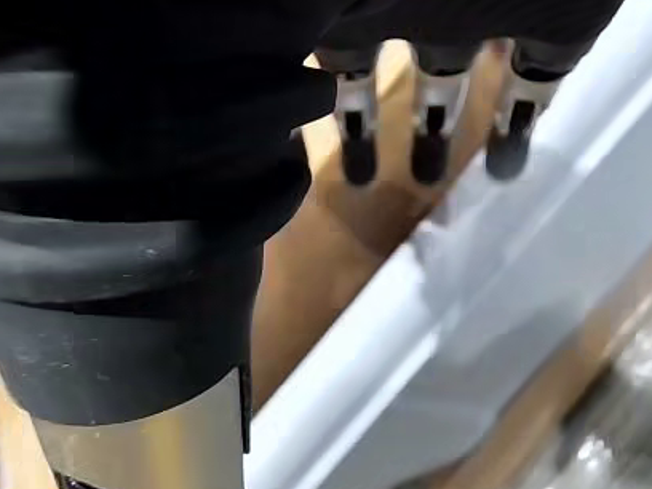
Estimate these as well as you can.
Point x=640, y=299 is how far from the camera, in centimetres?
49.9 centimetres.
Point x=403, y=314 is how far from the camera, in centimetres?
17.3 centimetres.
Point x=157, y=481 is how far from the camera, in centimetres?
7.9 centimetres.
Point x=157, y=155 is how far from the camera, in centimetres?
5.2 centimetres.
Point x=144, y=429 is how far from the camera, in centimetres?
7.3 centimetres.
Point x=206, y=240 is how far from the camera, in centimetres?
5.8 centimetres.
